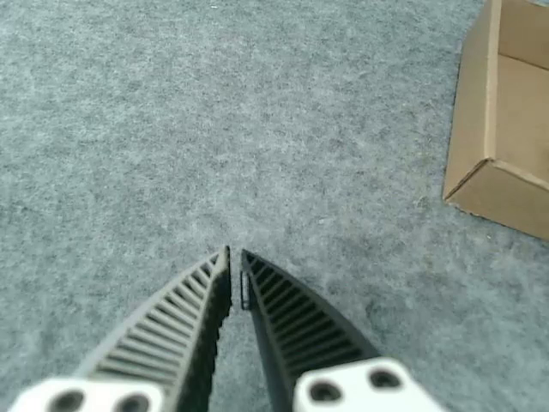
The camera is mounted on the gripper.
Prompt: The spot at pixel 321,158 closer than the spot at pixel 343,265? Write 1 for yes and 0 for no.
Response: 0

Prompt: The spot at pixel 108,114 closer than the spot at pixel 503,289? Write 1 for yes and 0 for no.
Response: 0

Prompt: The spot at pixel 334,296 closer than the spot at pixel 445,190? Write 1 for yes and 0 for no.
Response: 1

Prompt: How far away does the spot at pixel 529,208 sit from the point where this was shot (millimetres)?
Response: 186

Prompt: How far apart, point to point, are the spot at pixel 503,289 and the spot at pixel 108,114 (millimetres)?
Response: 221

Prompt: If you measured straight from the spot at pixel 343,265 to the spot at pixel 334,296 with a ruler, what would you get (millimetres)?
Response: 16

